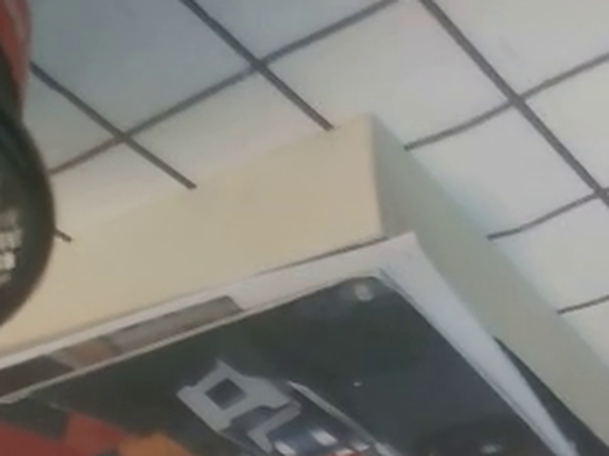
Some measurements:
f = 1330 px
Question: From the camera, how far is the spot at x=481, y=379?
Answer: roughly 13.7 inches

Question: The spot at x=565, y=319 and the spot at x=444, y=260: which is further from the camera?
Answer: the spot at x=565, y=319

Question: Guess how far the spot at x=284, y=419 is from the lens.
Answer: roughly 14.2 inches

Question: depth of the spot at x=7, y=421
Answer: roughly 13.9 inches

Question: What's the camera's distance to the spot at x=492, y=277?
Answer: roughly 14.0 inches

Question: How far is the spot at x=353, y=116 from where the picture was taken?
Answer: roughly 12.5 inches

